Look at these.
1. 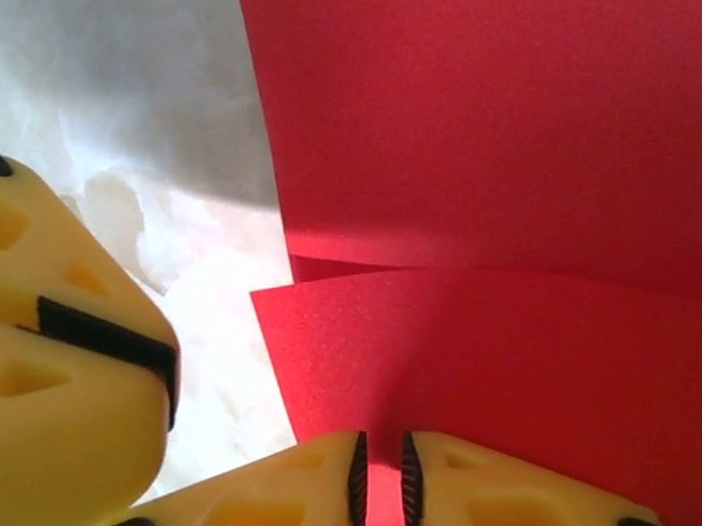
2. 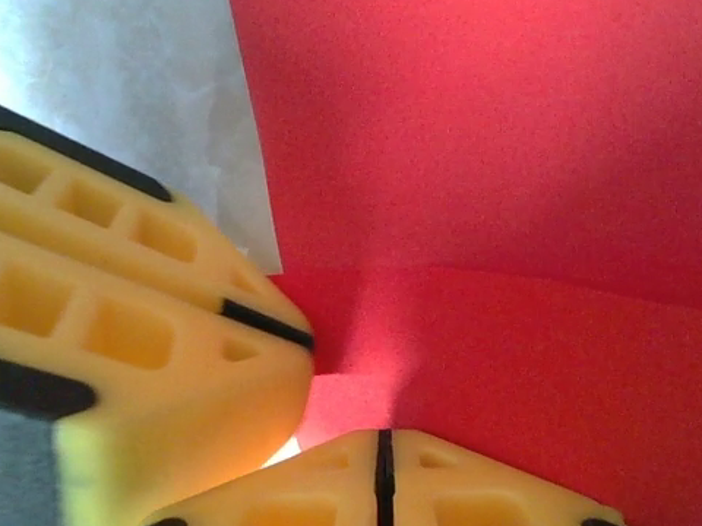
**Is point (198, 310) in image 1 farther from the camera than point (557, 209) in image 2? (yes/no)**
yes

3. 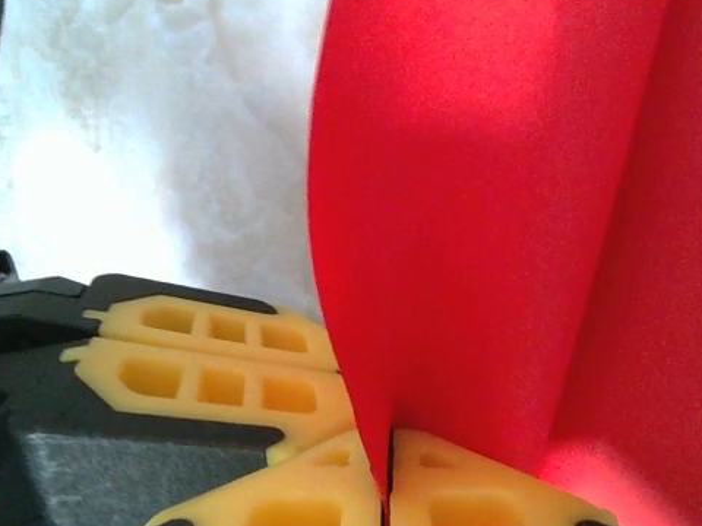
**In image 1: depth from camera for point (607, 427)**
roughly 3 in

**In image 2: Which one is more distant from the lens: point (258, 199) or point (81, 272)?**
point (258, 199)

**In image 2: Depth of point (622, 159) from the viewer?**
roughly 2 in

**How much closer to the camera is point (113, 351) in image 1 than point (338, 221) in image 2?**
1 in

